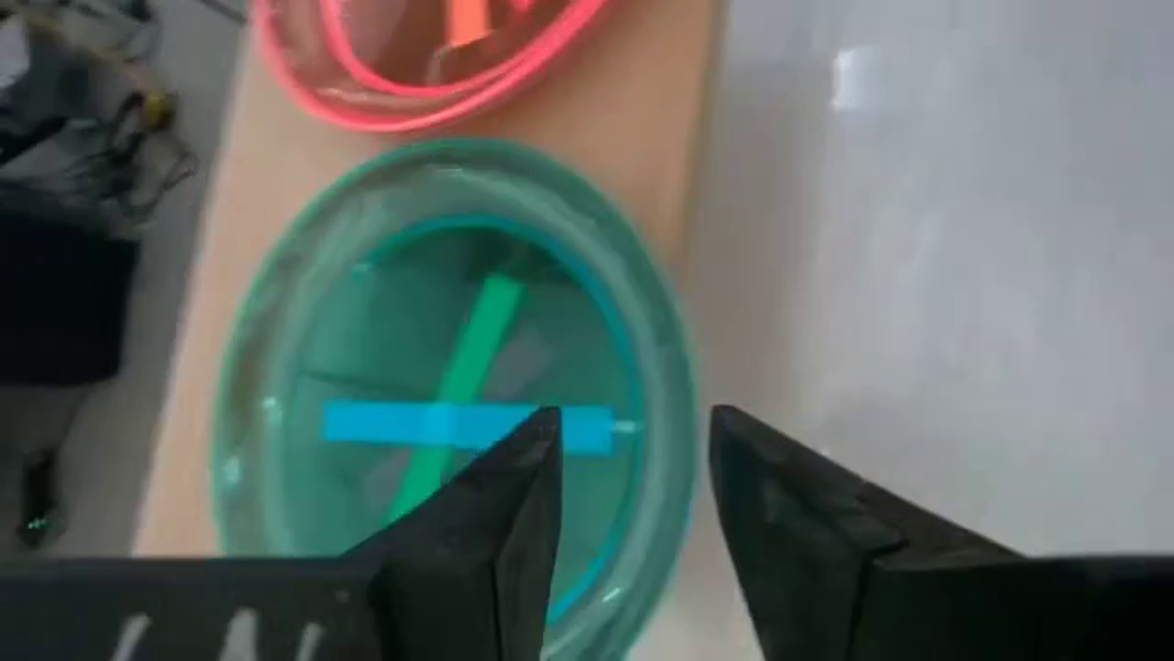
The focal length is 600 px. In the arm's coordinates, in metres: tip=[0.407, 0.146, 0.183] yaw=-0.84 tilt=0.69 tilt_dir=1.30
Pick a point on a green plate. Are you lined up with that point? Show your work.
Green plate: at (459, 368)
Going straight down, the gripper lands at: (695, 446)
Offset right in the image ≈ -0.070 m
Offset up in the image ≈ 0.024 m
Image right, in the arm's axes = (cos(yaw), sin(yaw)) = (cos(-0.84), sin(-0.84)) = (0.667, -0.745)
Image up, in the arm's axes = (-sin(yaw), cos(yaw)) = (0.745, 0.667)
Move = offset right · image right + offset up · image up = -0.070 · (0.667, -0.745) + 0.024 · (0.745, 0.667) = (-0.029, 0.068) m
Target = tip + move = (0.407, 0.146) + (-0.029, 0.068) = (0.378, 0.214) m
Distance to move = √((-0.029)² + 0.068²) = 0.074 m
Lined up (within 0.02 m)? 0.074 ≥ 0.02, so no
